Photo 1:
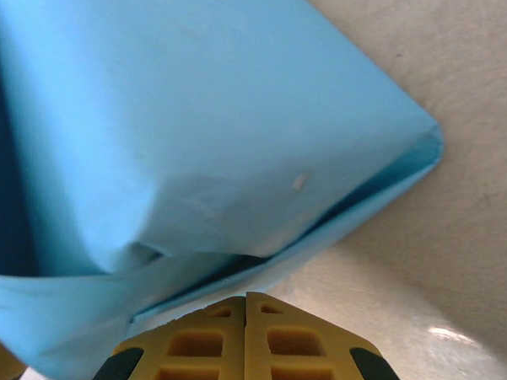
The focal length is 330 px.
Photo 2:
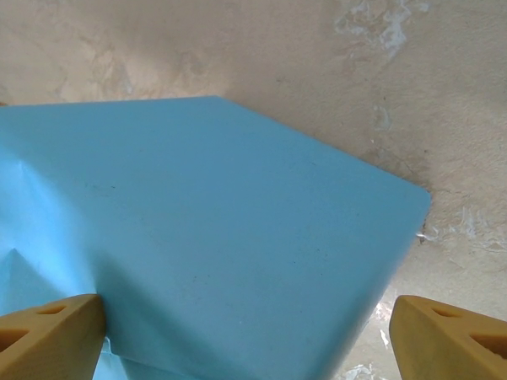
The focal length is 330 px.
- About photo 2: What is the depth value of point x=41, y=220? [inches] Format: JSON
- {"answer_in": 3.9}
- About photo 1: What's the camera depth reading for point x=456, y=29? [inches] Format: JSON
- {"answer_in": 2.7}
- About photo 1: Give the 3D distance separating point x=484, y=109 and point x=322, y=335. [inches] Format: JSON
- {"answer_in": 2.2}
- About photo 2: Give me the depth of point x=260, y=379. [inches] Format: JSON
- {"answer_in": 2.4}
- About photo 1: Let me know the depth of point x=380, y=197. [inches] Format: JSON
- {"answer_in": 3.1}
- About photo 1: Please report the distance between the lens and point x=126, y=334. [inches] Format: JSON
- {"answer_in": 3.0}
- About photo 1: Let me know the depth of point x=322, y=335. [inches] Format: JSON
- {"answer_in": 2.7}
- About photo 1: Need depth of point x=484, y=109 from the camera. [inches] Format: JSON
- {"answer_in": 2.7}
